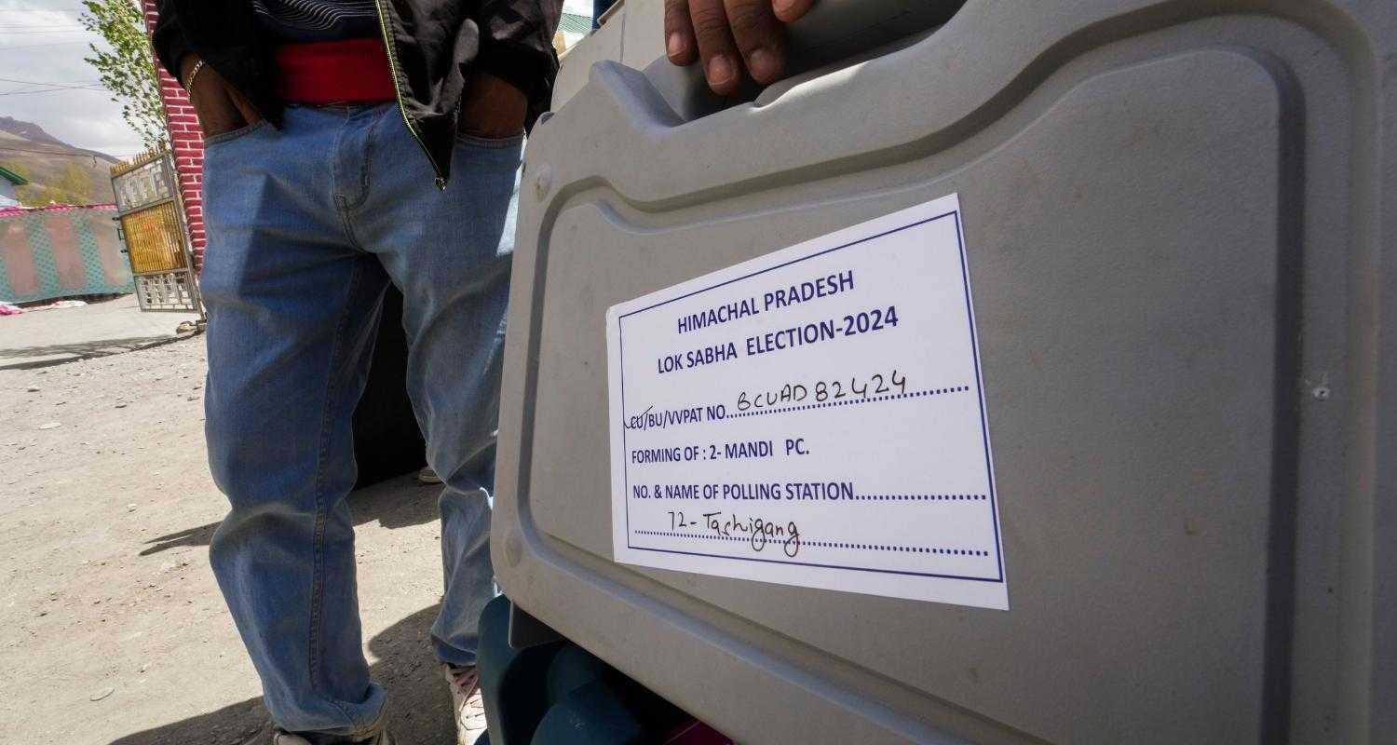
What depth would a depth sensor at the camera report for the blue denim jeans?
A. 47.7 centimeters
B. 84.9 centimeters
C. 151.1 centimeters
C.
Ranking the spot at pixel (626, 508) and the spot at pixel (1061, 57) by distance from the camera, which comes out farther?
A. the spot at pixel (1061, 57)
B. the spot at pixel (626, 508)
B.
I'd like the distance from the camera to the spot at pixel (756, 221).
A. 84.7 centimeters
B. 147.1 centimeters
A.
What's the z-distance of the spot at pixel (809, 216) from the camera?
A. 48.8 centimeters
B. 81.1 centimeters
B.
What's the 3D distance the blue denim jeans at pixel (315, 373) to the spot at pixel (756, 221)?
A. 95.9 centimeters
B. 66.7 centimeters
A.
